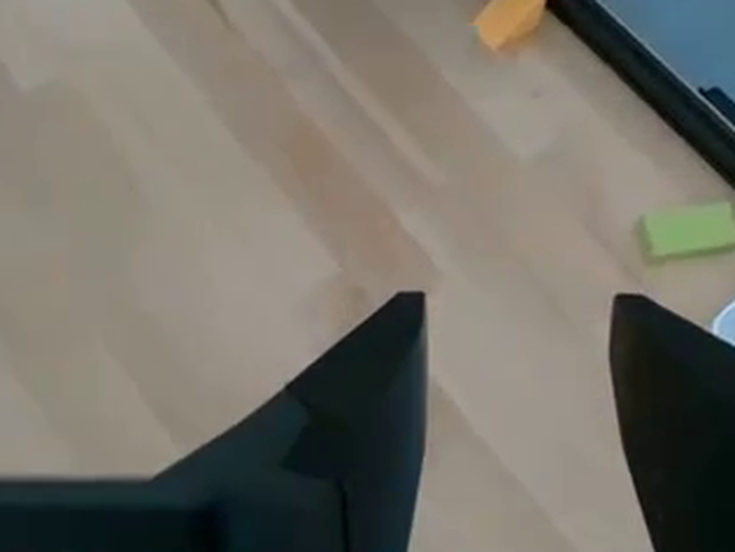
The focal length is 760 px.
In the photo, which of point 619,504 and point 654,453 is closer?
point 654,453

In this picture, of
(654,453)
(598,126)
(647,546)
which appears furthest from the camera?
(598,126)

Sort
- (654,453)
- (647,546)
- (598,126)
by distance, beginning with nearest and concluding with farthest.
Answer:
(654,453), (647,546), (598,126)

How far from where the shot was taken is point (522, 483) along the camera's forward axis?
42.9 centimetres

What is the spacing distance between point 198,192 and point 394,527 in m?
0.439

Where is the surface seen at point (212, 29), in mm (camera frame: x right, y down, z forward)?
(-111, -180, 550)

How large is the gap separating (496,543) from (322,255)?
0.202 meters

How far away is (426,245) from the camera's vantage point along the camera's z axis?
491 millimetres

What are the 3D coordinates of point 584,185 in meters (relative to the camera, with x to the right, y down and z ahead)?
(0.148, -0.062, 0.499)

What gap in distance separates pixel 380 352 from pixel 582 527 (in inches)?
14.73

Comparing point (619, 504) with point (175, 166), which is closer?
point (619, 504)

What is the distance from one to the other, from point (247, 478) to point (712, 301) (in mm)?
468

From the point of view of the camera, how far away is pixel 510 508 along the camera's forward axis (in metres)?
0.424

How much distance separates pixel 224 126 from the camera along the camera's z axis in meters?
0.525

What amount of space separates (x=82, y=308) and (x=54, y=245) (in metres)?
0.048

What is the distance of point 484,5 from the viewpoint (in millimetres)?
547

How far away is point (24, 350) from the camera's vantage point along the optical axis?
481 mm

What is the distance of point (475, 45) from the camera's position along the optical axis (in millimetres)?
537

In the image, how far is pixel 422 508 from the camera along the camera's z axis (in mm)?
429

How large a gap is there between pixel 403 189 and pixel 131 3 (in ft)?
0.821

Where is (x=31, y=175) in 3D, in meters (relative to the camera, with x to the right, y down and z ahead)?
(-0.220, -0.067, 0.519)

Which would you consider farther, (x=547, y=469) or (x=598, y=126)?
(x=598, y=126)

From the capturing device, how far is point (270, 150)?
0.517 metres
